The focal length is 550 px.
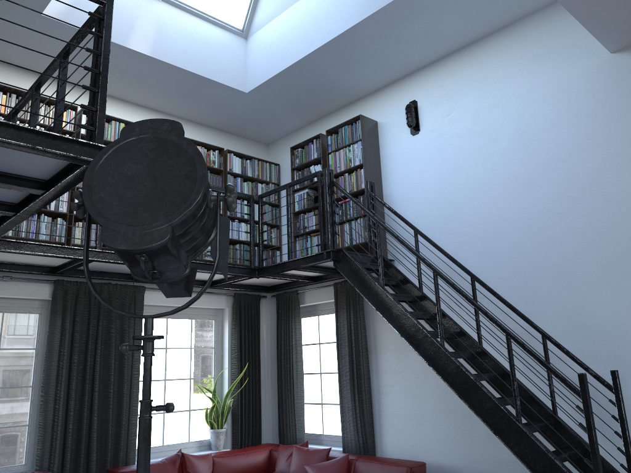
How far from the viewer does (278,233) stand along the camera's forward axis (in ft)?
23.6

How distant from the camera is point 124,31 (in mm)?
5327

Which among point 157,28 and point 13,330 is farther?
point 157,28

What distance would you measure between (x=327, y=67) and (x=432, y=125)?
4.16ft

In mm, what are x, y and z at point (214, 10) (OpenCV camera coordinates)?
(-1128, -2269, 6075)

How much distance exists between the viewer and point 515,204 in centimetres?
486

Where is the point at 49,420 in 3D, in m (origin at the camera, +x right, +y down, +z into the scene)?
(-2.42, 1.87, 4.97)

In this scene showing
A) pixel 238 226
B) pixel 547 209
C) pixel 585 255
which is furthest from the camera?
pixel 238 226

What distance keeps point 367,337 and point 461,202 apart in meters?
1.76

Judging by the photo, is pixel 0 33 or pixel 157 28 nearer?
pixel 0 33

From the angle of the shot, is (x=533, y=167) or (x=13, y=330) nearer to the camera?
(x=533, y=167)

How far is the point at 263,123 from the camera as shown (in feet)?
23.2

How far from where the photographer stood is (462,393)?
13.2 ft

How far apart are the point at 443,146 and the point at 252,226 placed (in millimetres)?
2210

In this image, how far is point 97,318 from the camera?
5.47 meters

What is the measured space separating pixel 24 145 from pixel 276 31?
4129 millimetres

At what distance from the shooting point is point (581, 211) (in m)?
4.43

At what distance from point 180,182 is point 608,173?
13.1ft

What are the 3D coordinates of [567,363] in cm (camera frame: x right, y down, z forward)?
(199, 118, 432)

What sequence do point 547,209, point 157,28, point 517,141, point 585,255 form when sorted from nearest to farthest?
point 585,255 < point 547,209 < point 517,141 < point 157,28

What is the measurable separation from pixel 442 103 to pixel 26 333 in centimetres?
468

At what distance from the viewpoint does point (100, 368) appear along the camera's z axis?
5393 millimetres

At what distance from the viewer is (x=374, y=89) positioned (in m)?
6.31
